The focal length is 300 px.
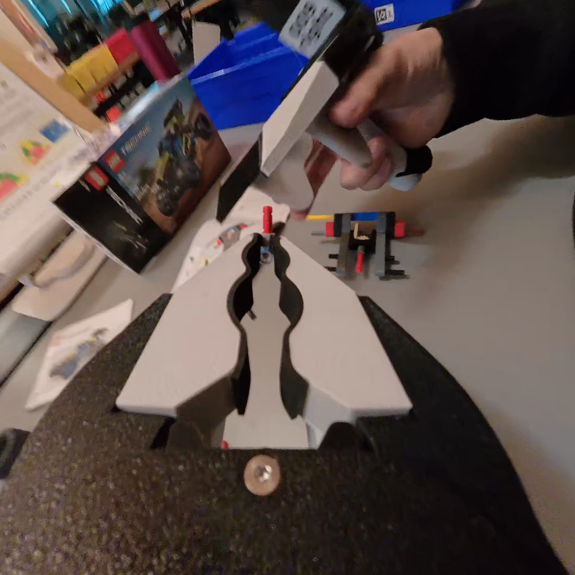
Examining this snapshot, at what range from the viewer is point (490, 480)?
58mm

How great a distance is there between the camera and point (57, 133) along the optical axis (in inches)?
15.29

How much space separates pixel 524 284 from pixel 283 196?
0.18m

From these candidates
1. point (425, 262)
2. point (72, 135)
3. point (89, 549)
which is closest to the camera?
point (89, 549)

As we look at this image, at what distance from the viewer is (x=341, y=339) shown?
8.3cm

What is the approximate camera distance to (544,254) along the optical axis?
23.6cm

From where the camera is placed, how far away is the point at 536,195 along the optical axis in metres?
0.27

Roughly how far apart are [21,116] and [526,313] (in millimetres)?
599

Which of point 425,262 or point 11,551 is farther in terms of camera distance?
point 425,262

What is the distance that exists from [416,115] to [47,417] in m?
0.26

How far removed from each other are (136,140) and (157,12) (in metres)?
5.19

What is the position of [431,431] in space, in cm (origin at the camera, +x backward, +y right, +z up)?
(-6.5, 2.9, -2.9)

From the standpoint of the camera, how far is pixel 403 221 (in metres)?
0.30

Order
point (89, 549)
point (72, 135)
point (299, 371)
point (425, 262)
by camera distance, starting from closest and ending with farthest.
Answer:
point (89, 549)
point (299, 371)
point (425, 262)
point (72, 135)

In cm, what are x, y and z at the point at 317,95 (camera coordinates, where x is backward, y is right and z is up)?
(-14.0, 1.4, 9.3)

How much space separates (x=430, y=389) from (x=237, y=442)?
0.20 meters

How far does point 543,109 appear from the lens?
238mm

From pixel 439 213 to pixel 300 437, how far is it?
23.3 cm

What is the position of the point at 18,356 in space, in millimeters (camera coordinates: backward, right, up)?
(-405, -387, -97)

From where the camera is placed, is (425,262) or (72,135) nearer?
(425,262)

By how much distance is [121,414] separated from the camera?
0.06 metres

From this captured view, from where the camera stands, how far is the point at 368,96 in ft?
0.55

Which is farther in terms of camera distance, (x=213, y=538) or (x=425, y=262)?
(x=425, y=262)
